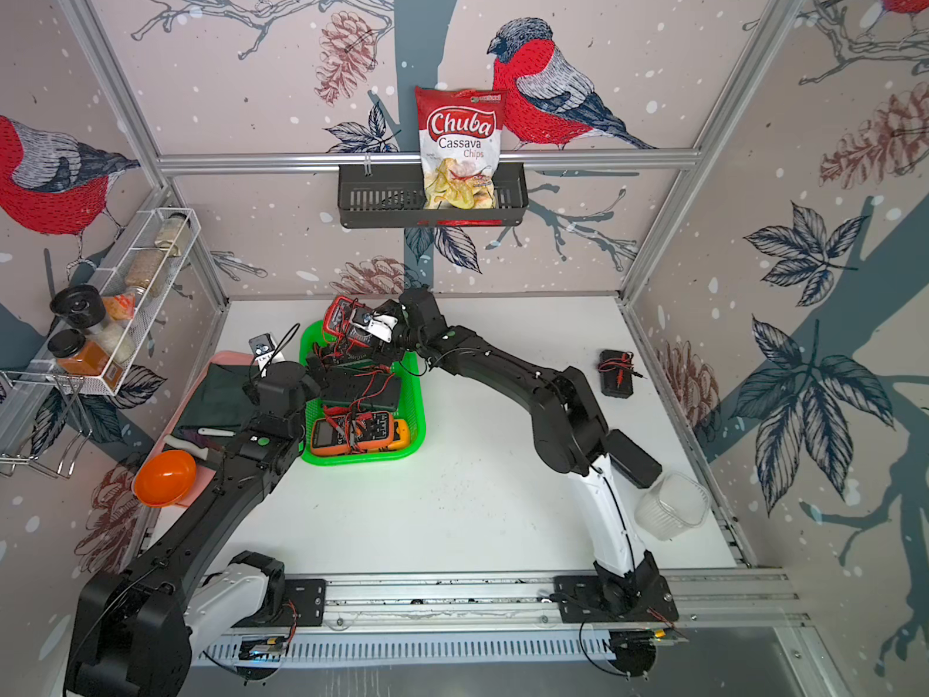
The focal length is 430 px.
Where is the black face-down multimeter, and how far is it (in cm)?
(367, 386), 91.8 cm
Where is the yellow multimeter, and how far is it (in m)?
(401, 441), 0.893 m
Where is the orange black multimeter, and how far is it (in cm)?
(357, 431), 86.5 cm
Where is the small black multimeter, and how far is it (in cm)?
(615, 366), 101.8 cm
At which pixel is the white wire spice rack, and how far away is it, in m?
(156, 241), 0.852 m
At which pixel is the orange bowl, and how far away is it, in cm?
(162, 478), 85.8 cm
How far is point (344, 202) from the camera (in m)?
0.94
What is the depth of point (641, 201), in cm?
108.1
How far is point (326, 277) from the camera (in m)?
1.24
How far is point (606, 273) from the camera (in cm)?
122.9
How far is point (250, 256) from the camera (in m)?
1.19
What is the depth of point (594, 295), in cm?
125.0
